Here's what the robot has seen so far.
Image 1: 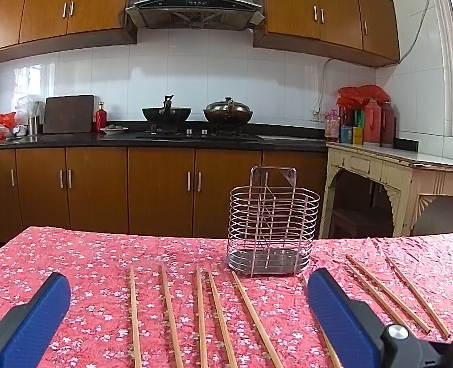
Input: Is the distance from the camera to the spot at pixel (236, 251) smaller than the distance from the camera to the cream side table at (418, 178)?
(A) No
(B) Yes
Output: (B)
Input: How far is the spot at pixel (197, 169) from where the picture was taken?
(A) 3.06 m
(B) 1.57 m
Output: (B)
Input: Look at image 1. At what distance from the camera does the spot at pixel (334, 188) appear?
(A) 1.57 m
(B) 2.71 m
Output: (A)
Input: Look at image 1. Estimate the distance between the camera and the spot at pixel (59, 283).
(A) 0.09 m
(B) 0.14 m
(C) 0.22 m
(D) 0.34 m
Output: (A)
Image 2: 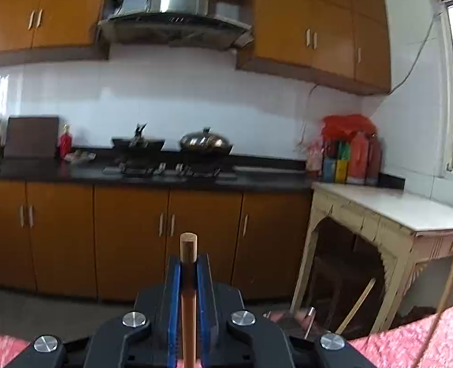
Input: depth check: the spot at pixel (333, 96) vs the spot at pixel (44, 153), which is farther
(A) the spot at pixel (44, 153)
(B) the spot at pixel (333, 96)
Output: (B)
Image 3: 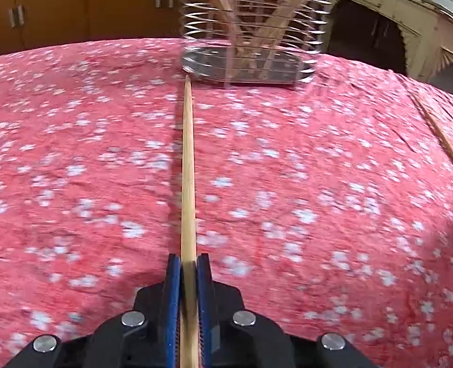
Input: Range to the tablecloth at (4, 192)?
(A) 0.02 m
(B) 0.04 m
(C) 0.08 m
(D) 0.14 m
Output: (D)
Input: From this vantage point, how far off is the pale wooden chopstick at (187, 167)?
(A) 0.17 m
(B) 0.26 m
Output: (A)
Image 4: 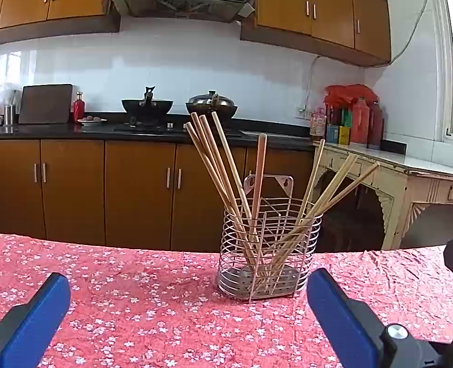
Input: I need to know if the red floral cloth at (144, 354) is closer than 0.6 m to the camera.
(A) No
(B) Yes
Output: (B)
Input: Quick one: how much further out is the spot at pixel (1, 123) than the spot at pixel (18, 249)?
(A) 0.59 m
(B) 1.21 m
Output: (B)
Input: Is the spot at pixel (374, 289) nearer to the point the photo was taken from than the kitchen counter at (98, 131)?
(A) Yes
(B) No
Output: (A)
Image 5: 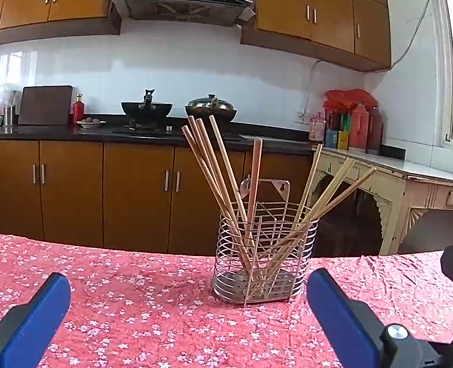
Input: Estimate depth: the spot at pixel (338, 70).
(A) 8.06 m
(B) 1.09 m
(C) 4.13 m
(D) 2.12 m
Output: (D)
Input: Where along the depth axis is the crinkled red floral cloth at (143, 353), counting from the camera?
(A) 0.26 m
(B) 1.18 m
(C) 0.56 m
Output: (A)
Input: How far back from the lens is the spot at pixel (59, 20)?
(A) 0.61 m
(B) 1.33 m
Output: (B)
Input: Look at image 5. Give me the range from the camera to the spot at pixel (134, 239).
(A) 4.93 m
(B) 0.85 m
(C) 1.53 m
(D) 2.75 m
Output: (C)
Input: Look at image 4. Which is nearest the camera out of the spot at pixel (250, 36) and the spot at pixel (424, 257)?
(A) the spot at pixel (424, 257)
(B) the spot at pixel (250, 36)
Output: (A)
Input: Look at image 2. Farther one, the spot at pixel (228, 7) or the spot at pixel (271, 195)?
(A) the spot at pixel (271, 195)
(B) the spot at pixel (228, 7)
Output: (B)
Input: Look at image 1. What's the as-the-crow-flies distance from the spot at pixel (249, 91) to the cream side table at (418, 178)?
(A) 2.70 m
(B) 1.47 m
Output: (B)
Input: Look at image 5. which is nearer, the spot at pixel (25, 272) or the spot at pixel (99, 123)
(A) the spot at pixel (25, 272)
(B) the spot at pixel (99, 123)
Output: (A)
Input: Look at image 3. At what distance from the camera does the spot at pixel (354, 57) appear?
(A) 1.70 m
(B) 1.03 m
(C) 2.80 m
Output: (B)
